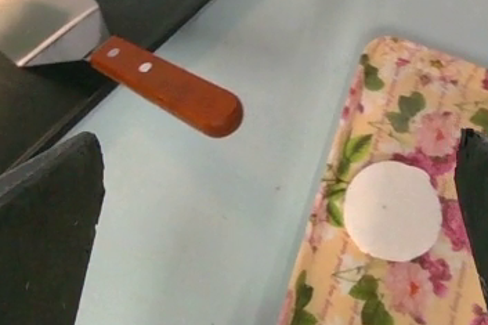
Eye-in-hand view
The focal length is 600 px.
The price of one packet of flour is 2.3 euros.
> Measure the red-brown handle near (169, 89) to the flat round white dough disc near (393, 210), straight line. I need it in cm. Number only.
16.6
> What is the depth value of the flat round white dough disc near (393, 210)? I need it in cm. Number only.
38.2
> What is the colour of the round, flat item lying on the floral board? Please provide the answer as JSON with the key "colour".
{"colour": "white"}
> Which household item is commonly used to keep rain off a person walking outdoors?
An umbrella
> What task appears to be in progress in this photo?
Apparently preparing food
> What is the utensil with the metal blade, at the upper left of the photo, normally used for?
It is normally used for lifting and turning items of food.
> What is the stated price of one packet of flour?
The stated price of one packet of flour is 2.3 euros.
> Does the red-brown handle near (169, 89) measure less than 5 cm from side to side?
Yep.
